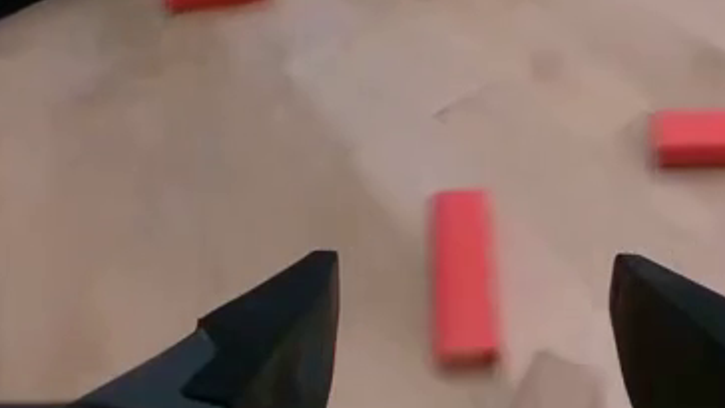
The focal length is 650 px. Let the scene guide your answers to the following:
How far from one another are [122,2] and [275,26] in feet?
0.465

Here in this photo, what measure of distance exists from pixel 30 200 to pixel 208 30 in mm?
152

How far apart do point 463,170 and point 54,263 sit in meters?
0.209

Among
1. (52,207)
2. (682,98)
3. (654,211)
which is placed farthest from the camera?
(52,207)

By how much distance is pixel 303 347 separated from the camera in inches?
3.31

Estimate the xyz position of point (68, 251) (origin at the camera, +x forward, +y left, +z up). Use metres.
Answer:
(0.336, 0.148, -0.024)

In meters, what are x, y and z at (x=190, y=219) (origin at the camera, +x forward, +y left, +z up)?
(0.330, 0.086, -0.007)

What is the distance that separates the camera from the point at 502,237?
0.280 m

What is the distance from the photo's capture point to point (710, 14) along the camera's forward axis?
1.078 feet

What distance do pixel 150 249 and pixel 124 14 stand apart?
223mm

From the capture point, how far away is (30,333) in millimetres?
311

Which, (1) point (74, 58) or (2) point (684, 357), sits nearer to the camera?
(2) point (684, 357)

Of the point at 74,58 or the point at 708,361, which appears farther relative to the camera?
the point at 74,58

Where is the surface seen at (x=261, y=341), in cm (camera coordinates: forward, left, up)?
(7.5, 1.1, -1.5)

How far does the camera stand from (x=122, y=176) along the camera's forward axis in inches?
14.26

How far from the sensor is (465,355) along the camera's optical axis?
0.241 m

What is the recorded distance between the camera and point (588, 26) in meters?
0.346

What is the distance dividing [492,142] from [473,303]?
96mm

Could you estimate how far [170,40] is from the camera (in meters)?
0.432

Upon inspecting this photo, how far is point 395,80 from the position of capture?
1.168ft

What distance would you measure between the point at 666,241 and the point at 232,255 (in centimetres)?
19.3

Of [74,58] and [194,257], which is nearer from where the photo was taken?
[194,257]

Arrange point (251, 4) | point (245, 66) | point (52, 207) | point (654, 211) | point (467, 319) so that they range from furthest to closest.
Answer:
point (251, 4)
point (245, 66)
point (52, 207)
point (654, 211)
point (467, 319)
